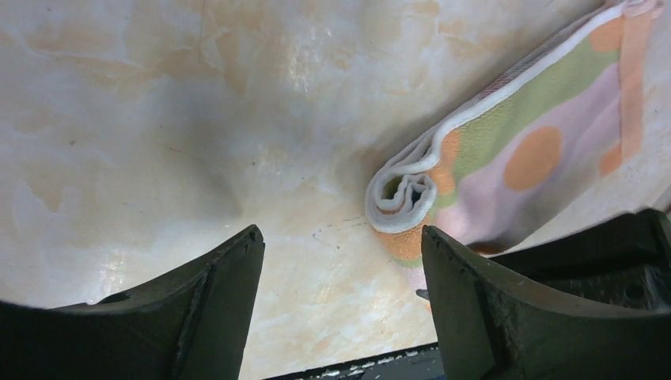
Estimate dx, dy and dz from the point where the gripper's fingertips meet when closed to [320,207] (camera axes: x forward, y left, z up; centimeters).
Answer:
(2.8, 1.0, 1.0)

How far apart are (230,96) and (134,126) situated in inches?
1.36

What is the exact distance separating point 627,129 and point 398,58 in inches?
8.95

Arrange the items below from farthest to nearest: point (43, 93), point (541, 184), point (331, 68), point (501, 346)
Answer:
1. point (541, 184)
2. point (331, 68)
3. point (43, 93)
4. point (501, 346)

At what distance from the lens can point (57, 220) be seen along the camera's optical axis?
0.124 m

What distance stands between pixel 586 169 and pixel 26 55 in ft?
1.080

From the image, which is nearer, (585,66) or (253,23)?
(253,23)

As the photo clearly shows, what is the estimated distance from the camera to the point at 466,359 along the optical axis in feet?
0.317

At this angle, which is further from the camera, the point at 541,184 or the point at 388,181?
the point at 541,184

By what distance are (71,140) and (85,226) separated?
36 mm

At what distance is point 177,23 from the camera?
0.358ft

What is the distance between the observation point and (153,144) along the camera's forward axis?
0.125 meters

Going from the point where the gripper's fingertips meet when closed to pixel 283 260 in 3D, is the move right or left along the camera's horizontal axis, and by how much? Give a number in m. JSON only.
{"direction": "left", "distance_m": 0.031}

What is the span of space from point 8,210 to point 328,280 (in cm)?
15.2

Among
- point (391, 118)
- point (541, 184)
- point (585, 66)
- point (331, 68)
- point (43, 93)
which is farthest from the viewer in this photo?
point (541, 184)

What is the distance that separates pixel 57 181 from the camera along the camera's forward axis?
4.62 inches

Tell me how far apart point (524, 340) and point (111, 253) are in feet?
0.493

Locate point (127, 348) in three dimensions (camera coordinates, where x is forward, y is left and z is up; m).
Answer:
(0.056, 0.035, -0.026)

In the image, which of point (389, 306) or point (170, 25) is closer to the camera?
point (170, 25)

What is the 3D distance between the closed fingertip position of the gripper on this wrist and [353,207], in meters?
0.041

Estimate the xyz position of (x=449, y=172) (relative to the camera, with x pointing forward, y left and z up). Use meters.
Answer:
(0.188, -0.060, 0.009)

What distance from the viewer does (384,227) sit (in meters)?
0.175

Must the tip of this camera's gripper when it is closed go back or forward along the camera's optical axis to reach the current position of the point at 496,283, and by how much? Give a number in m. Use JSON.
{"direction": "back", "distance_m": 0.065}

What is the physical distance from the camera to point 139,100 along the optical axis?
11.6cm

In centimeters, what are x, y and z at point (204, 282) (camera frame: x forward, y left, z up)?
(8.7, 3.5, -2.4)

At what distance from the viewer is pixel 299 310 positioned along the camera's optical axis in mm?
216

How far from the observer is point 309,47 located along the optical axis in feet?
0.434
